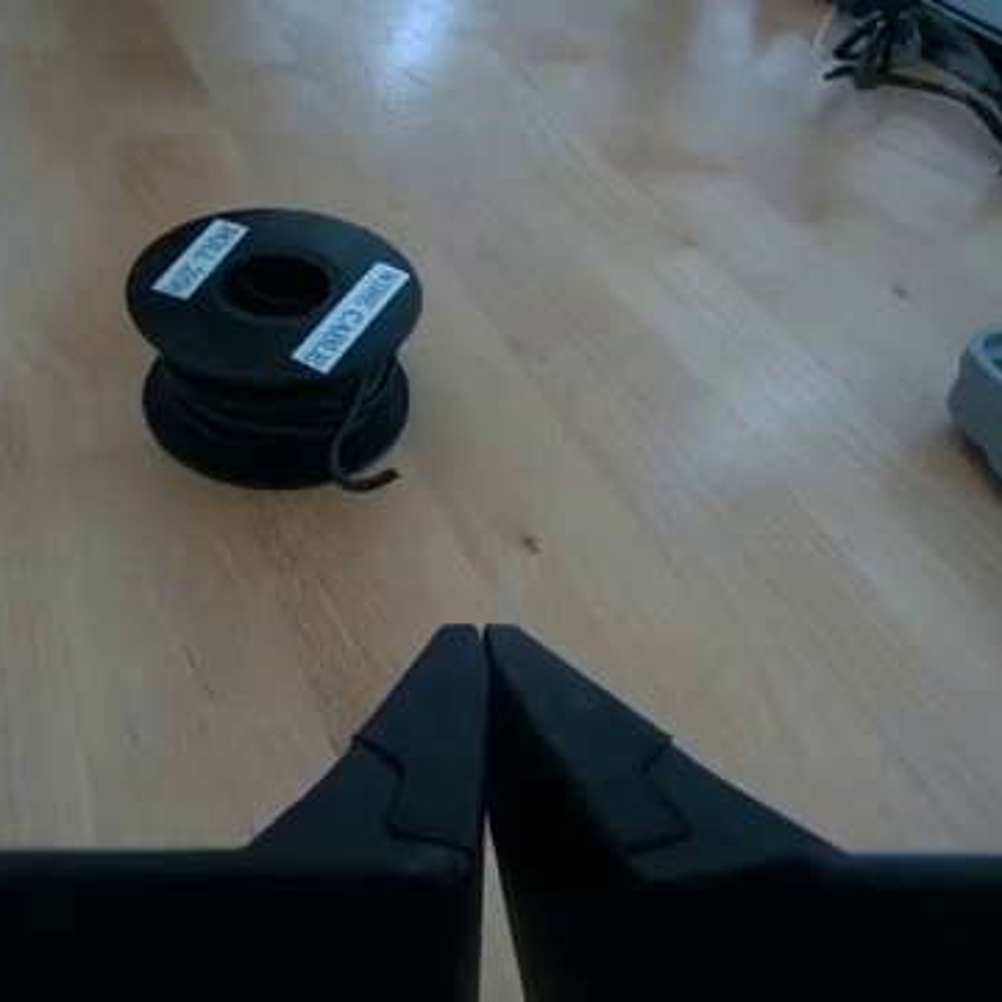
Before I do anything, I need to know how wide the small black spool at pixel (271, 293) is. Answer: roughly 51 mm
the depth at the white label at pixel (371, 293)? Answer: roughly 210 mm
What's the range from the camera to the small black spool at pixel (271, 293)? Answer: roughly 212 mm
